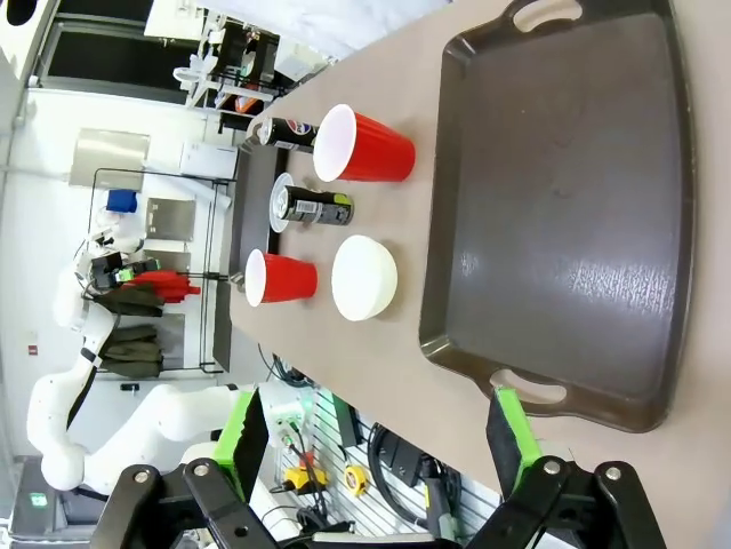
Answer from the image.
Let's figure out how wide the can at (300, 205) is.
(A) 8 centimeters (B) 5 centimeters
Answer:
B
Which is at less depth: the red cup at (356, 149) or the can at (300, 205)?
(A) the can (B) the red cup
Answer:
B
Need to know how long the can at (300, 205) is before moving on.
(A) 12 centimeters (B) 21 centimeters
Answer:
A
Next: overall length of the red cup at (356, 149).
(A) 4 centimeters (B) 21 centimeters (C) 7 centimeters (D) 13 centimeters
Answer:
D
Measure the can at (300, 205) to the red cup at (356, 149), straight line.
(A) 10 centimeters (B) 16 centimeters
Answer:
B
